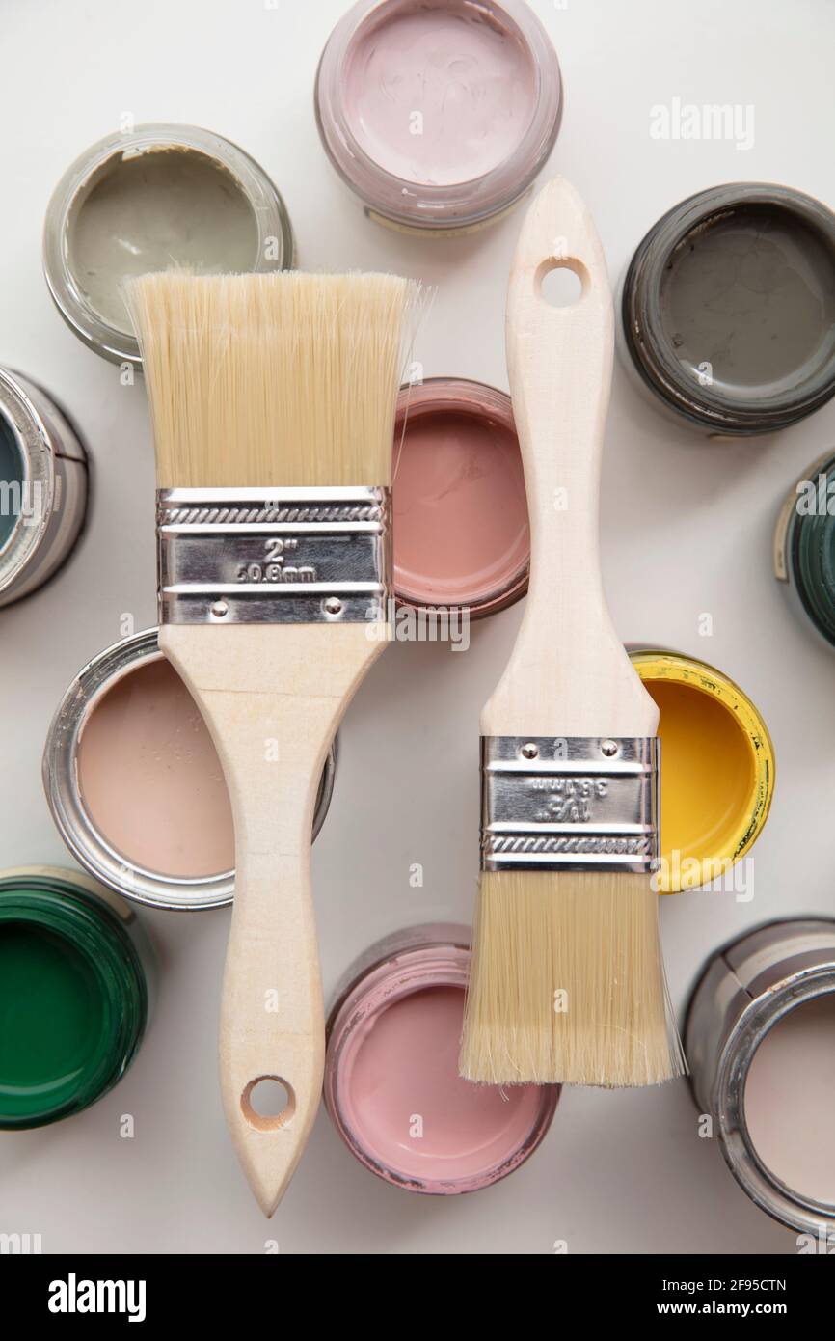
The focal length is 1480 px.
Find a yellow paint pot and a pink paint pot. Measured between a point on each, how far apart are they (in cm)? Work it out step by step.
Yellow paint pot: at (704, 769), depth ≈ 32.9 cm
Pink paint pot: at (421, 1072), depth ≈ 32.4 cm
Offset in the image plane ≈ 9.1 cm
Depth offset = 32.9 - 32.4 = 0.5 cm
Total distance = sqrt(offset in the image plane^2 + depth offset^2) = sqrt(9.1^2 + 0.5^2) = 9.1 cm
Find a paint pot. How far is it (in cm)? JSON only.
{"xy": [145, 782], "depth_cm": 32.3}
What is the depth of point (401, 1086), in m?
0.324
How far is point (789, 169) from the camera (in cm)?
33.5
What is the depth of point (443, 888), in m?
0.340
